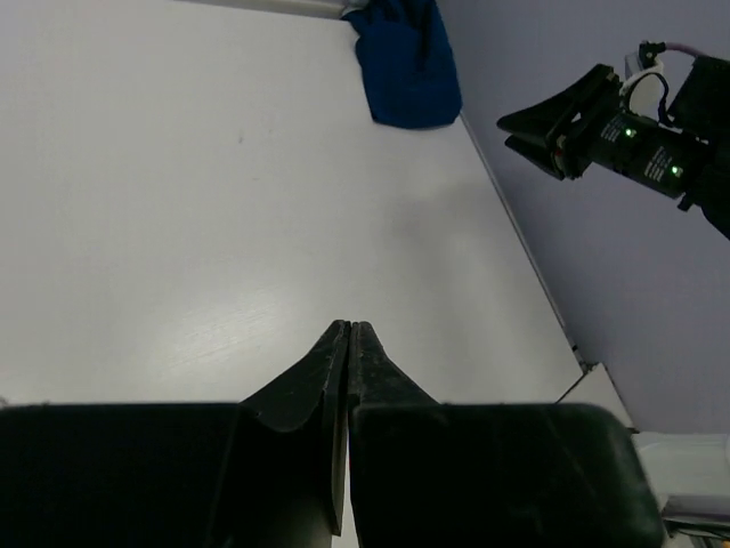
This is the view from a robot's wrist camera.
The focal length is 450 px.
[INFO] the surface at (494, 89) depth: 0.818 m
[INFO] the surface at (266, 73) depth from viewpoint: 0.582 m
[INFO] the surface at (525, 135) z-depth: 0.507 m
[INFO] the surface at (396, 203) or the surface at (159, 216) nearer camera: the surface at (159, 216)
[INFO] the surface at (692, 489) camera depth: 0.458 m
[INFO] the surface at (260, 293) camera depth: 0.481 m
